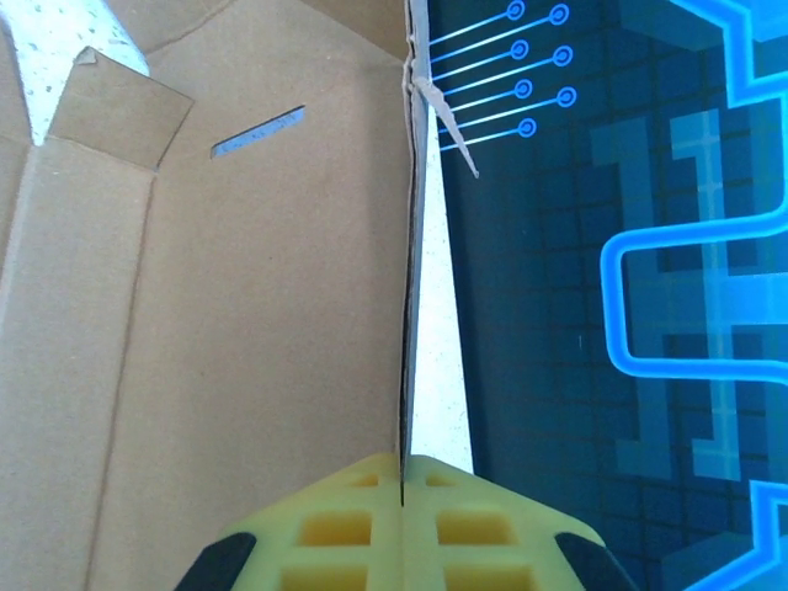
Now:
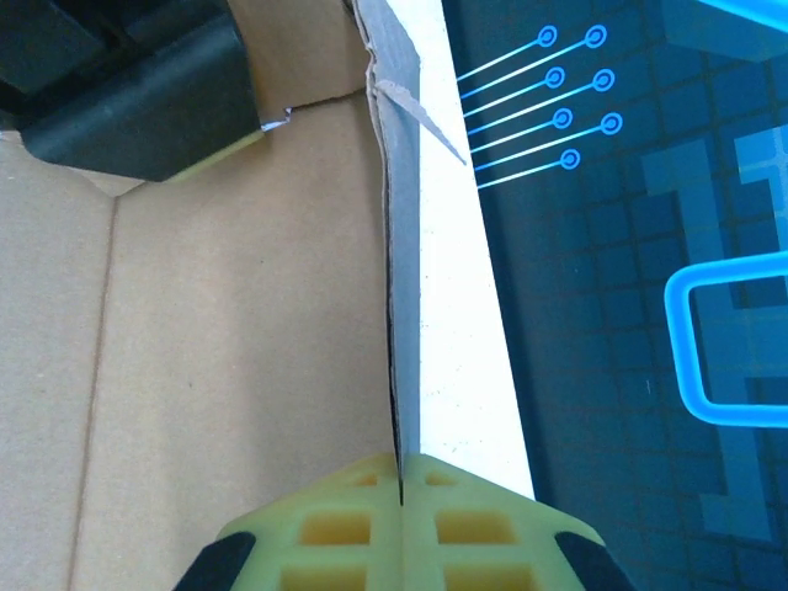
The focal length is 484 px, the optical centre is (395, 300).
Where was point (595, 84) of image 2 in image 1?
[555, 59]
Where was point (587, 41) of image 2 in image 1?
[551, 18]
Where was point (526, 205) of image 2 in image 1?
[483, 168]
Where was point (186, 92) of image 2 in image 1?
moved
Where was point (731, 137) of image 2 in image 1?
[668, 117]
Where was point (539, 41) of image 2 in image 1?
[508, 14]
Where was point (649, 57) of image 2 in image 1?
[604, 38]
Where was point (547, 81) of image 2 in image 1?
[512, 53]
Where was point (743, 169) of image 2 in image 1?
[675, 146]
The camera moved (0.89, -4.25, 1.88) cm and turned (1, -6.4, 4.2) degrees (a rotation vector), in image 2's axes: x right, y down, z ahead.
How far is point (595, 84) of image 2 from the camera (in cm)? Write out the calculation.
In image 1: (555, 59)
Lens distortion: small
With the camera's turn undone = (555, 59) rotated by (-1, 6.4, -4.2) degrees = (597, 46)
Parallax in y = 46 - 84 = -38 px
Pixels from centre = 46 - 300 = -254 px
Depth = (focal length * move down - pixels from centre * move ahead) / parallax = (484 * (-4.25) - (-254) * 1.88) / (-38) = (-2057 - (-477.52)) / (-38) = -1579.48 / (-38) = 41.6 cm
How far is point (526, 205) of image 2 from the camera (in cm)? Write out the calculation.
In image 1: (483, 168)
Lens distortion: small
With the camera's turn undone = (483, 168) rotated by (-1, 6.4, -4.2) degrees = (530, 166)
Parallax in y = 166 - 205 = -39 px
Pixels from centre = 166 - 300 = -134 px
Depth = (focal length * move down - pixels from centre * move ahead) / parallax = (484 * (-4.25) - (-134) * 1.88) / (-39) = (-2057 - (-251.92)) / (-39) = -1805.08 / (-39) = 46.3 cm
